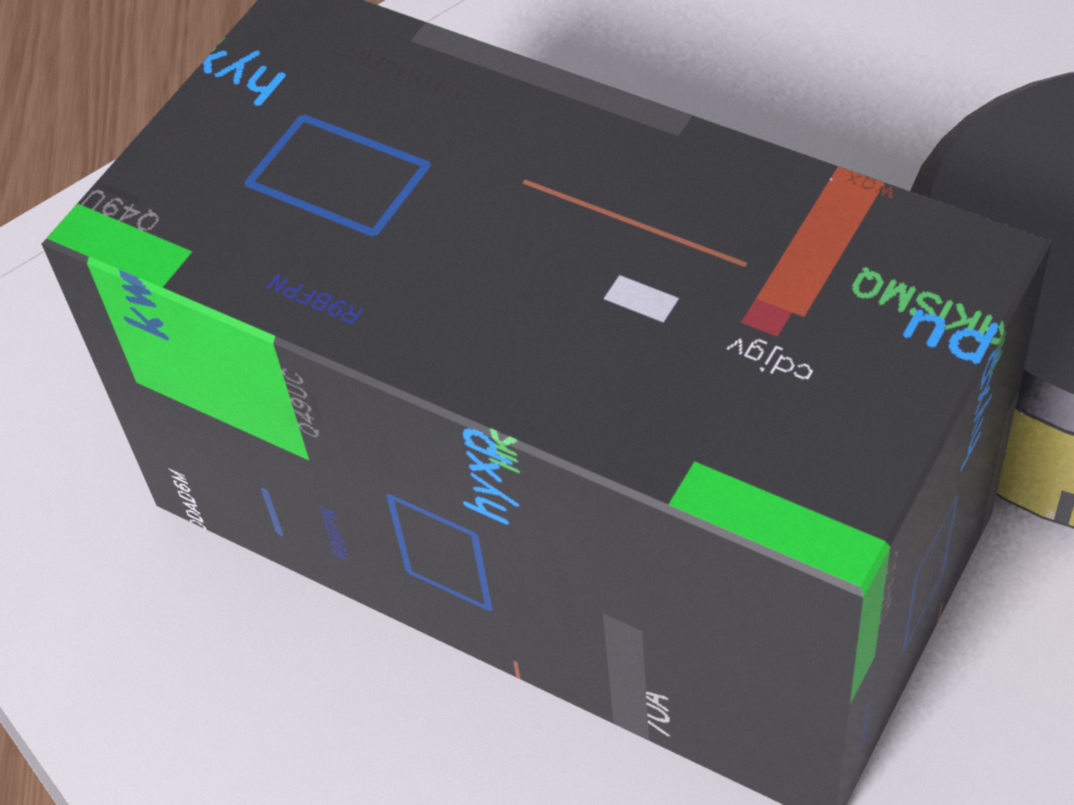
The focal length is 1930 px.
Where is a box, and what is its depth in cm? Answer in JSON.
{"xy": [560, 377], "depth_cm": 26.7}
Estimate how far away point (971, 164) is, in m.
0.34
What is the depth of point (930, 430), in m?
0.26
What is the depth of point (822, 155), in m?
0.39
